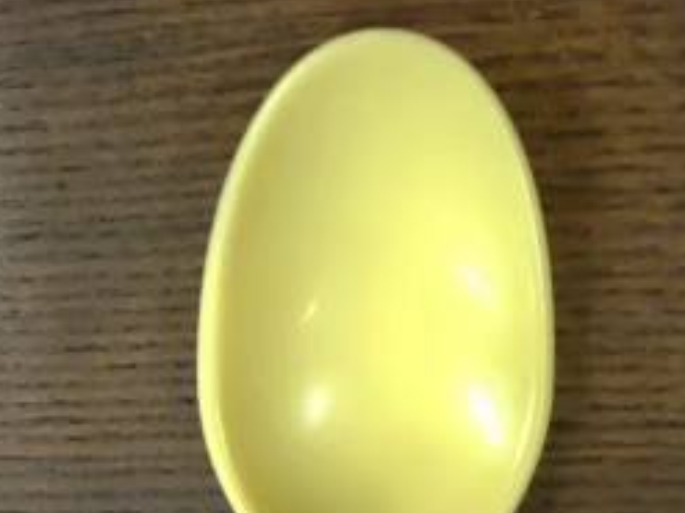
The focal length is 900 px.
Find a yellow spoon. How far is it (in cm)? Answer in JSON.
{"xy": [375, 284], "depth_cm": 8.4}
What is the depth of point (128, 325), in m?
0.095
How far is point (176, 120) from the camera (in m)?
0.091
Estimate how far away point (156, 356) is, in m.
0.095
